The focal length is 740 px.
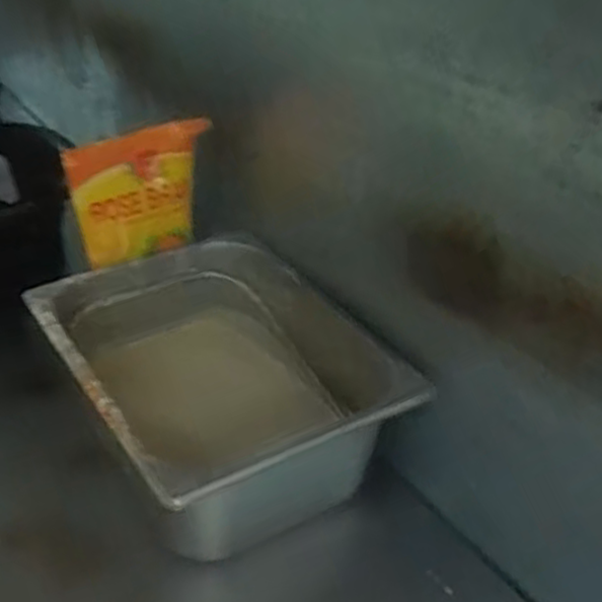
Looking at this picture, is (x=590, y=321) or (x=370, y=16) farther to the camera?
(x=370, y=16)

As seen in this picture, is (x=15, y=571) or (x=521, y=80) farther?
(x=15, y=571)

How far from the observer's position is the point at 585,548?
1.893 ft

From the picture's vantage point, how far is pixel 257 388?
31.08 inches

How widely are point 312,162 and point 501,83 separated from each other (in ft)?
0.728

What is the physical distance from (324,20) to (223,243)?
0.838 ft

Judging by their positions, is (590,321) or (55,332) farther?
(55,332)

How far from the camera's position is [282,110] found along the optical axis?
0.726 meters

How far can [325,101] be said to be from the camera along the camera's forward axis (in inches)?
26.62

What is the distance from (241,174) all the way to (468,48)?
1.110 ft

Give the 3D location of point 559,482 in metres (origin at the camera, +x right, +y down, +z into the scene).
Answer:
(0.199, 0.142, 0.585)

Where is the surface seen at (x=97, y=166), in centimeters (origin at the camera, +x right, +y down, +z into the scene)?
(-20.7, -13.5, 75.2)

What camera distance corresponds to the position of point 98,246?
779mm

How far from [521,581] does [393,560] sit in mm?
113

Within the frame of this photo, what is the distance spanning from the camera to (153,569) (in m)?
0.659

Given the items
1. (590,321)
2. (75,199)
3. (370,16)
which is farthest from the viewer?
(75,199)

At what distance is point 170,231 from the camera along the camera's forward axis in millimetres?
805

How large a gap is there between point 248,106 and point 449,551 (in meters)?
0.478

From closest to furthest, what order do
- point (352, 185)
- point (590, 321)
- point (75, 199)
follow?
point (590, 321), point (352, 185), point (75, 199)

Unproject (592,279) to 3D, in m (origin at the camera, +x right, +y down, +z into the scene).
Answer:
(0.184, -0.012, 0.500)

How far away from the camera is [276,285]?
0.802 metres

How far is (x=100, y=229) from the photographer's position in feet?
2.532

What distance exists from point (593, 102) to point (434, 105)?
13.1 cm
